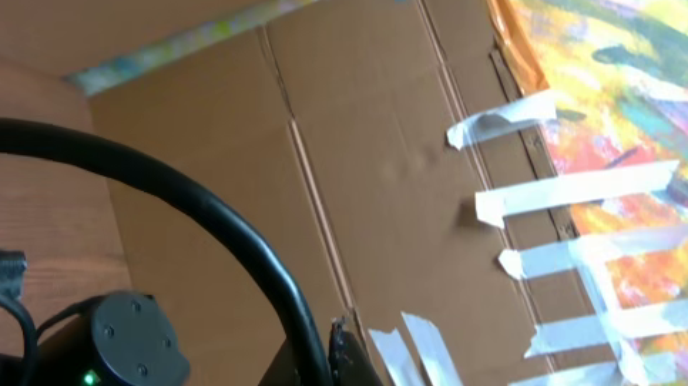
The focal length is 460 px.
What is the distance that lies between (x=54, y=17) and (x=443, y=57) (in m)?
0.68

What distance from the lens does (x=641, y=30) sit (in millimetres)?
824

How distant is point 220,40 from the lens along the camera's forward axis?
37.24 inches

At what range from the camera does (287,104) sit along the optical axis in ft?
3.00

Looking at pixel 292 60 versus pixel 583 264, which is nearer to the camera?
pixel 583 264

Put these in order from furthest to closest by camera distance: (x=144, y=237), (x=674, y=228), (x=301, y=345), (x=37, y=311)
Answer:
(x=144, y=237)
(x=674, y=228)
(x=37, y=311)
(x=301, y=345)

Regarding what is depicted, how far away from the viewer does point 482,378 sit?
83.2cm

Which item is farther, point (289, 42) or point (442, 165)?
point (289, 42)

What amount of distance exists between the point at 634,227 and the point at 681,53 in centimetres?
31.3

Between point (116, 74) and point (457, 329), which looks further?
point (116, 74)

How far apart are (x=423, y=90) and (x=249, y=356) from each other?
0.62m

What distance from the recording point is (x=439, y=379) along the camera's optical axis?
0.84 metres

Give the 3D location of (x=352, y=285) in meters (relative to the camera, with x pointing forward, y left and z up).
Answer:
(0.878, -0.015, -0.174)

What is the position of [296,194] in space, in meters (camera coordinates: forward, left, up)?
(0.903, 0.092, -0.003)

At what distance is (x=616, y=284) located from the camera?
80.6 cm

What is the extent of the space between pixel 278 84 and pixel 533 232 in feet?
1.81

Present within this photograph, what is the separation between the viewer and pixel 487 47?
85.4 centimetres

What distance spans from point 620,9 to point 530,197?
0.37 m

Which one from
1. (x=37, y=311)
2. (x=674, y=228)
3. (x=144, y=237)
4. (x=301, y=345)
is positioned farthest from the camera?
(x=144, y=237)

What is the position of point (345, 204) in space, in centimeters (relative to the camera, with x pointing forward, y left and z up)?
(88.6, -0.2, -2.2)

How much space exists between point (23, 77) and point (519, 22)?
3.024ft

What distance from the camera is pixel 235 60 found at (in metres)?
0.94

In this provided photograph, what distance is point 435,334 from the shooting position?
0.85 metres
